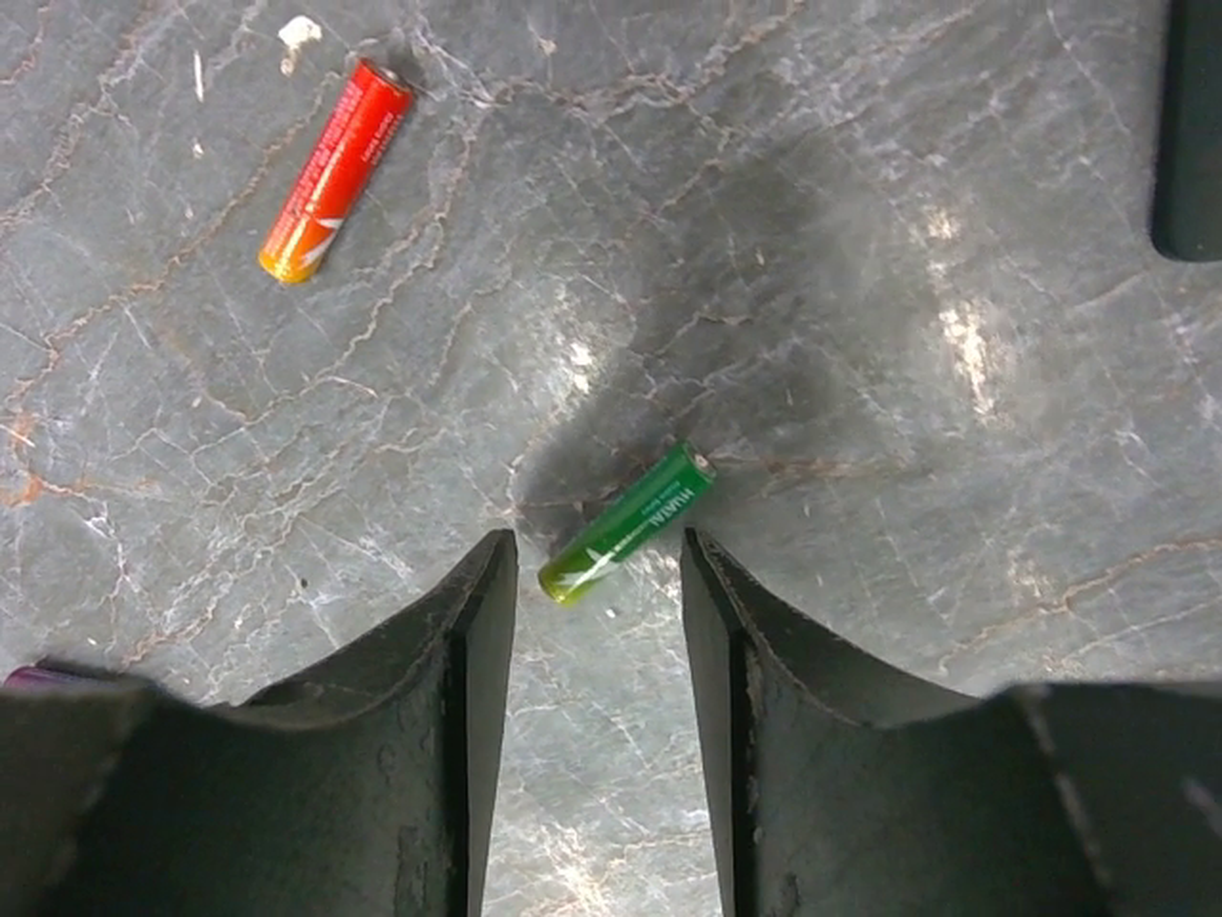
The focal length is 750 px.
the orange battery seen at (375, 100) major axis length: 4.3 cm.
